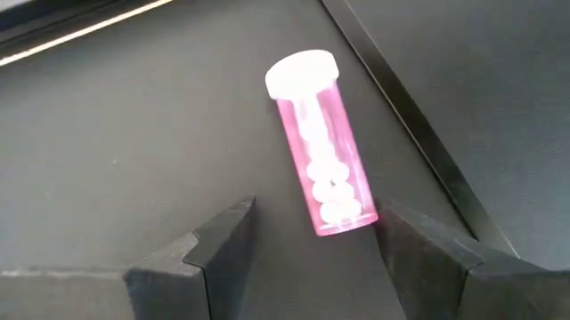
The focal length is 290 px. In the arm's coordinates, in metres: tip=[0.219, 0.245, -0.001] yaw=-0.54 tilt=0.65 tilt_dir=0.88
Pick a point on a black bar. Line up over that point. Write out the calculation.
Black bar: at (402, 116)
Where the gripper would land: (313, 212)
Gap right in the picture ~ 0.040 m
Gap up in the picture ~ 0.042 m
Picture right, in the arm's axes = (cos(yaw), sin(yaw)) = (cos(-0.54), sin(-0.54)) = (0.858, -0.514)
Picture up, in the arm's axes = (-sin(yaw), cos(yaw)) = (0.514, 0.858)
Move = gap right * picture right + gap up * picture up = 0.040 * (0.858, -0.514) + 0.042 * (0.514, 0.858) = (0.056, 0.015) m
New position = tip + move = (0.219, 0.245) + (0.056, 0.015) = (0.275, 0.260) m
Distance to move = sqrt(0.056**2 + 0.015**2) = 0.058 m
Already lined up (within 0.02 m)? 0.058 >= 0.02, so no
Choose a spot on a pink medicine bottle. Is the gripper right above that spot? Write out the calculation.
Pink medicine bottle: at (322, 160)
Where the gripper would land: (313, 212)
Gap right in the picture ~ 0.001 m
Gap up in the picture ~ 0.017 m
Picture right, in the arm's axes = (cos(yaw), sin(yaw)) = (cos(-0.54), sin(-0.54)) = (0.858, -0.514)
Picture up, in the arm's axes = (-sin(yaw), cos(yaw)) = (0.514, 0.858)
Move = gap right * picture right + gap up * picture up = 0.001 * (0.858, -0.514) + 0.017 * (0.514, 0.858) = (0.010, 0.014) m
New position = tip + move = (0.219, 0.245) + (0.010, 0.014) = (0.229, 0.259) m
Distance to move = sqrt(0.010**2 + 0.014**2) = 0.017 m
Lined up (within 0.02 m)? 0.017 < 0.02, so yes
